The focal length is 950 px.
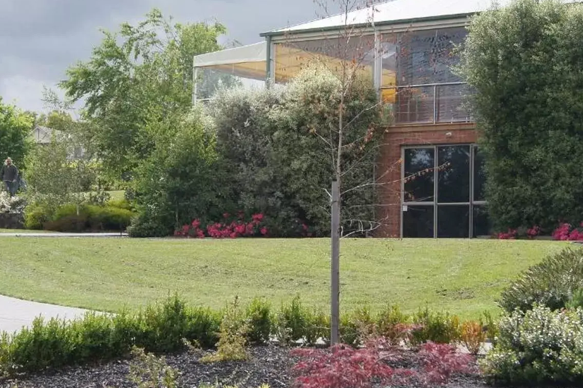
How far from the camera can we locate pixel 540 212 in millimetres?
21055

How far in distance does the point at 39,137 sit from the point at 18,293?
47.4 metres

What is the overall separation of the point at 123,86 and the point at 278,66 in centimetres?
1820

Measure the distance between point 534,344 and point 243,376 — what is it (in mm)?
2455

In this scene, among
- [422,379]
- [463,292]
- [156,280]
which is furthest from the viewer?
[156,280]

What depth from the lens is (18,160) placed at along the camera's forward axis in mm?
44215

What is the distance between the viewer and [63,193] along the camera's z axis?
101 ft

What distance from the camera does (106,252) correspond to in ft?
65.8

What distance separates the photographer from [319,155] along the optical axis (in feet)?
75.4

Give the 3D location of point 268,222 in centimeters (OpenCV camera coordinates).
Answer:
(-57, 70, 2303)

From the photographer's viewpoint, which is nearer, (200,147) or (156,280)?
(156,280)

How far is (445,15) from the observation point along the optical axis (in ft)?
78.3

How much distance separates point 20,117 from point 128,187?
16.0m

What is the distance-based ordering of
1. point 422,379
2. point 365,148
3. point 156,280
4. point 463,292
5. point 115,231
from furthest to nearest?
point 115,231 → point 365,148 → point 156,280 → point 463,292 → point 422,379

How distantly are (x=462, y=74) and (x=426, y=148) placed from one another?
6.85 ft

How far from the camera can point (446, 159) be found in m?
23.5

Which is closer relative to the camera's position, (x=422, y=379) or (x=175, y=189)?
(x=422, y=379)

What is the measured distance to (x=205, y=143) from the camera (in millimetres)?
24040

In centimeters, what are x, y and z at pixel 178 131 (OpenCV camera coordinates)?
(-293, -161, 2437)

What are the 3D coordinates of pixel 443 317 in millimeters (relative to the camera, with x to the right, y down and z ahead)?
(1635, 1337, 10297)

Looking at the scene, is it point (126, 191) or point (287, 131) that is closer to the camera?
point (287, 131)

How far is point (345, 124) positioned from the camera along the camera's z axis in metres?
21.7

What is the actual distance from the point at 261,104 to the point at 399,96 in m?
3.50
